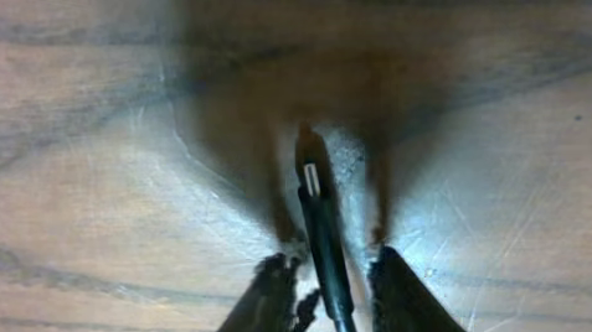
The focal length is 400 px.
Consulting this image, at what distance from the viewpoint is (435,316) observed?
63 millimetres

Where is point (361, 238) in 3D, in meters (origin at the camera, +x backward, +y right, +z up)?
(-0.099, 0.016, -0.018)

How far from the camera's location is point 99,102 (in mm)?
83

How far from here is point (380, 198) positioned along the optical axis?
92 mm

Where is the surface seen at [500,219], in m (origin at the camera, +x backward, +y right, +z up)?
(-0.093, 0.049, -0.013)

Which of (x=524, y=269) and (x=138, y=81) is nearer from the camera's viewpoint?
(x=138, y=81)

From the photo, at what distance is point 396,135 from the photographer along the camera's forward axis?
0.270 ft

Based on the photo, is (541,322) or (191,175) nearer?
(191,175)

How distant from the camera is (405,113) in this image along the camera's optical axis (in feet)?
0.260

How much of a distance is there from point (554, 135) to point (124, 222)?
100 mm

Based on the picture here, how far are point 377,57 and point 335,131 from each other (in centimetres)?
1.8

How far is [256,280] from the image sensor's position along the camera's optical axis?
0.275 ft

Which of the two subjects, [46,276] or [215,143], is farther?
[46,276]

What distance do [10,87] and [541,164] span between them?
111 mm

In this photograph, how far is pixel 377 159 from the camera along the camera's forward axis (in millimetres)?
86

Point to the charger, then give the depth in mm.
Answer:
(323, 232), 92 mm

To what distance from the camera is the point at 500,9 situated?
6.6cm

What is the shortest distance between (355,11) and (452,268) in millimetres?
70
